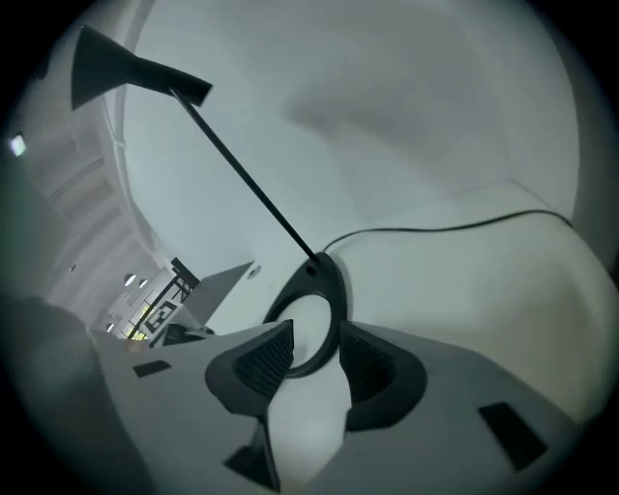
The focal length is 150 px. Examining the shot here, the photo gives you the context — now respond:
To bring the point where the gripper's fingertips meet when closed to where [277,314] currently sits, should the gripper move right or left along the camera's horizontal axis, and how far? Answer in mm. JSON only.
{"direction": "left", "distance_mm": 57}

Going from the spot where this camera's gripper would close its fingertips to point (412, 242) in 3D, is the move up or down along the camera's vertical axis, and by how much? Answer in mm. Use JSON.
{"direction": "up", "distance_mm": 61}

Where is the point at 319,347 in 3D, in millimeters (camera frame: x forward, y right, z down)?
(149, 5, 115)

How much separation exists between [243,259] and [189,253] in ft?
2.794

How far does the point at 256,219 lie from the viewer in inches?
16.79

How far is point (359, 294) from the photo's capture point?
17.6cm

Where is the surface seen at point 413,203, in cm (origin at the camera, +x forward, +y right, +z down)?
(23.4, 18.2, -8.2)

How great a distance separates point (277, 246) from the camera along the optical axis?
1.556ft

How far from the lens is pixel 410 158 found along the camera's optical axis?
0.621ft

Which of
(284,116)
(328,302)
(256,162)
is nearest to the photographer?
(328,302)

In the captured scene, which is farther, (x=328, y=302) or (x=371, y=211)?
(x=371, y=211)

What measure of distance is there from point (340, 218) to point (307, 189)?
9.7cm

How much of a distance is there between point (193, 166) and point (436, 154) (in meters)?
0.650

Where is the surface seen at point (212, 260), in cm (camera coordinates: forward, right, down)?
(83.4, -66.9, 8.4)

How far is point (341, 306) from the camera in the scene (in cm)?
16.7

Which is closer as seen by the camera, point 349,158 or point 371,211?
point 349,158

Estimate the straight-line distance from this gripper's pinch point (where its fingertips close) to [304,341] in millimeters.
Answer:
89

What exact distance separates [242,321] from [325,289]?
0.221m

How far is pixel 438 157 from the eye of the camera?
0.548 feet

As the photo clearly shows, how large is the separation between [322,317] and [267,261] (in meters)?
0.341

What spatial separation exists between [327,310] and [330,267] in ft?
0.217

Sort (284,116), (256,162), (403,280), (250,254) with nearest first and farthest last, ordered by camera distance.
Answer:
1. (403,280)
2. (284,116)
3. (256,162)
4. (250,254)

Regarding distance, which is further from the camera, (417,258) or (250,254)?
(250,254)

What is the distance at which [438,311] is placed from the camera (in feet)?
0.343

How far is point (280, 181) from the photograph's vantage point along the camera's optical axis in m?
0.313

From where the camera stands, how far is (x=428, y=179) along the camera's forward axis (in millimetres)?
196

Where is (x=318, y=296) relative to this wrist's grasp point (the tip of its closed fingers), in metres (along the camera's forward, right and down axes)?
(0.103, 0.012, 0.019)
